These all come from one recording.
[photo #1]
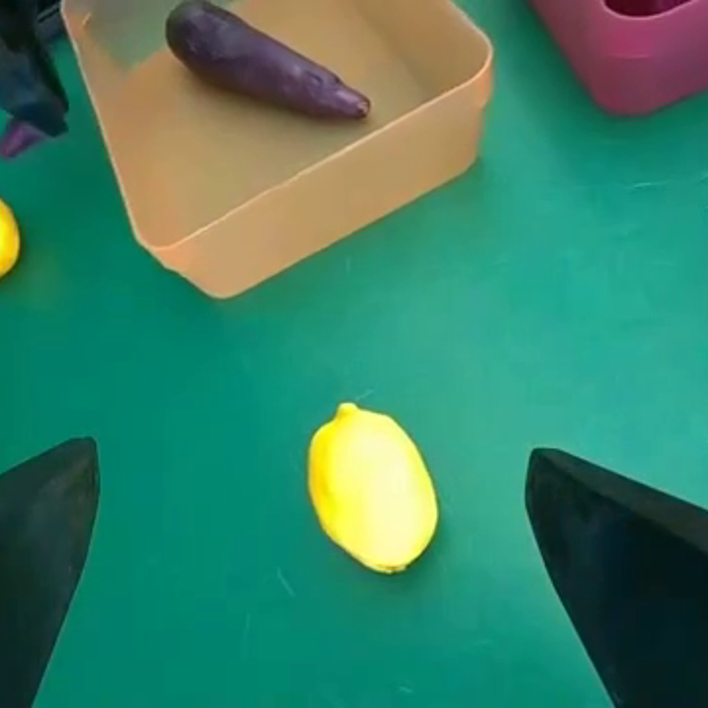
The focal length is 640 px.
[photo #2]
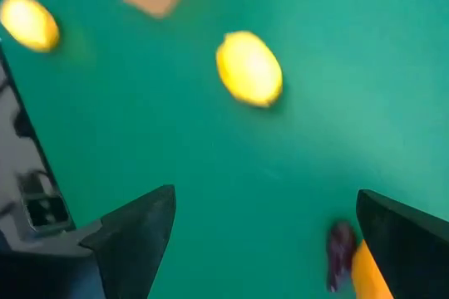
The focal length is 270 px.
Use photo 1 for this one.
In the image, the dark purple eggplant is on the left.
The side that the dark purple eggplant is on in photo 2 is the right.
